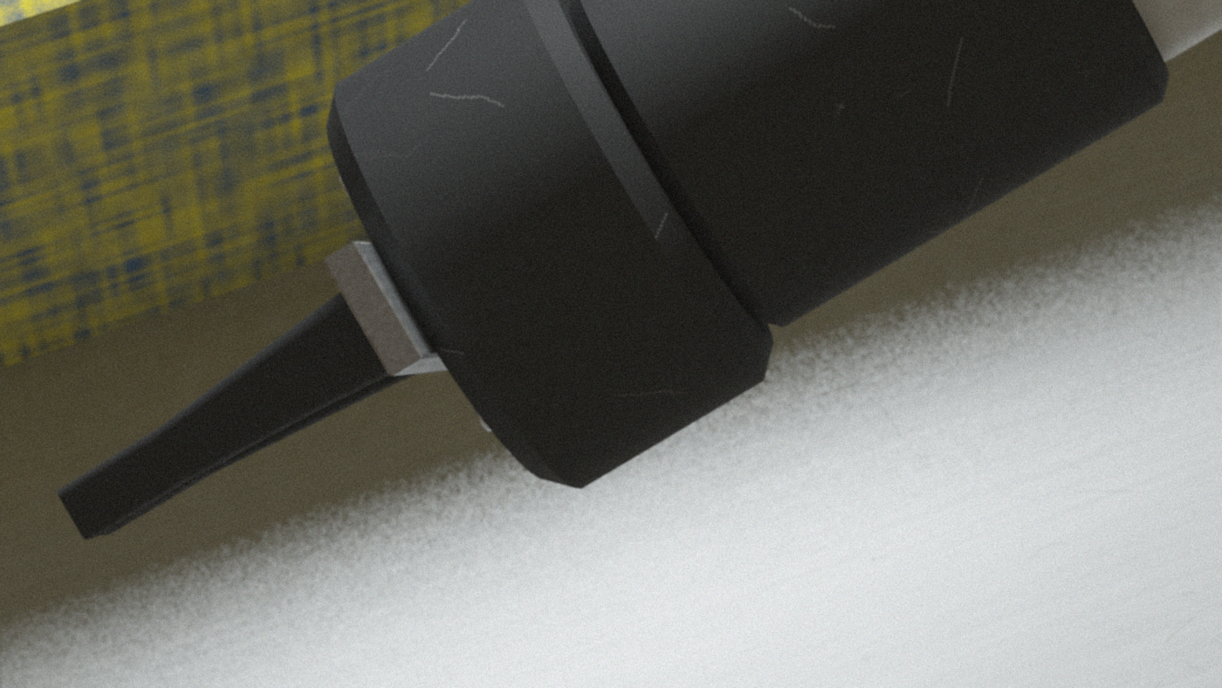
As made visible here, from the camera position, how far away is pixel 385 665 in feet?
3.185

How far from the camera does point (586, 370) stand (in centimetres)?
58.7

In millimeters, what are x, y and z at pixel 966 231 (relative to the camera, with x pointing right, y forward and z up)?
(95, 1033, 30)

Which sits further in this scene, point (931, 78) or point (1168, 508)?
point (1168, 508)

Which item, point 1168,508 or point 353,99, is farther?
point 1168,508

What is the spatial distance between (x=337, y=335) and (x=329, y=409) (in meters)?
0.032

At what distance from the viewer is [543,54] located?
1.920 ft

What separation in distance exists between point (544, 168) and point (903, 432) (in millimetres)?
436

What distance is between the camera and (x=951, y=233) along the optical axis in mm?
1032

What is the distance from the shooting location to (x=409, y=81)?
59.5 centimetres

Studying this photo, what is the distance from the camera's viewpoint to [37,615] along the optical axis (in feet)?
3.198

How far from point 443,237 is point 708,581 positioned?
0.412 m

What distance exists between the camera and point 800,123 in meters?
0.581

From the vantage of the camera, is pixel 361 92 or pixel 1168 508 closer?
pixel 361 92

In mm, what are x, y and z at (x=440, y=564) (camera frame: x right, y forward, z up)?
(-43, 984, -56)

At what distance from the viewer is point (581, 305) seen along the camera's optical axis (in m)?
0.582

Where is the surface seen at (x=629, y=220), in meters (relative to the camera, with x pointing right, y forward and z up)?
(0.003, 0.578, 0.018)

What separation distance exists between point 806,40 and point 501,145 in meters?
0.048

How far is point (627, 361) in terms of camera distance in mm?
588

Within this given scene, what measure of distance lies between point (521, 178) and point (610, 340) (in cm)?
2.8
